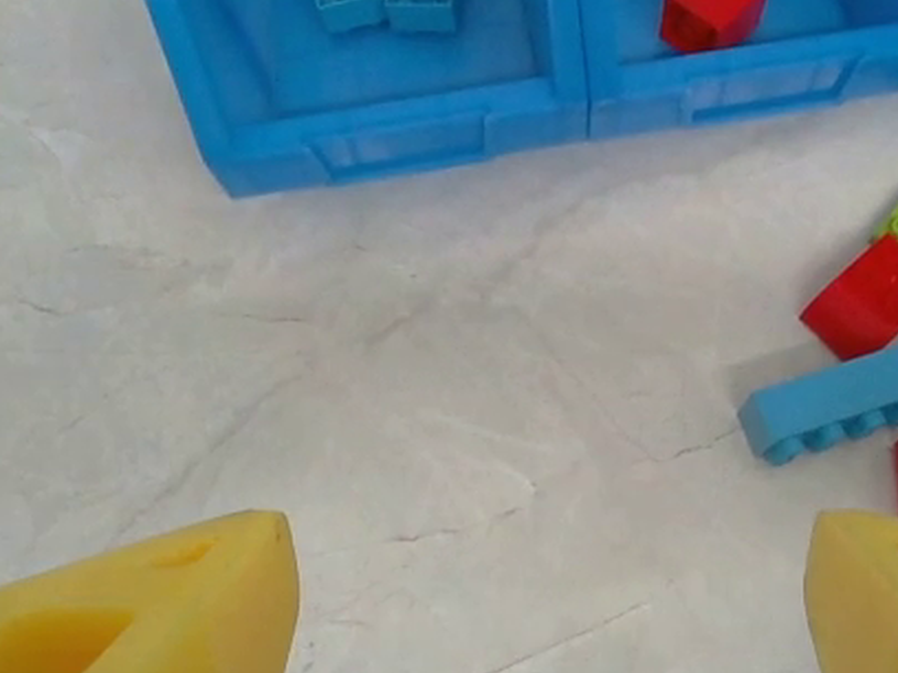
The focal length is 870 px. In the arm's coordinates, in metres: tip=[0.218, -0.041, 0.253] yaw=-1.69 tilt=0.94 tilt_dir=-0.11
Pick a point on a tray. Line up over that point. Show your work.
Tray: pixel (401, 139)
Where the gripper would land: (558, 642)
Error right in the image ≈ -0.060 m
Error up in the image ≈ 0.181 m
Image right, in the arm's axes = (cos(yaw), sin(yaw)) = (cos(-1.69), sin(-1.69)) = (-0.119, -0.993)
Image up, in the arm's axes = (-sin(yaw), cos(yaw)) = (0.993, -0.119)
Move = error right * image right + error up * image up = -0.060 * (-0.119, -0.993) + 0.181 * (0.993, -0.119) = (0.187, 0.038) m
New position = tip + move = (0.218, -0.041) + (0.187, 0.038) = (0.405, -0.003) m
Distance to move = sqrt(0.187^2 + 0.038^2) = 0.191 m
Lined up to begin with (within 0.02 m)? 0.191 >= 0.02, so no
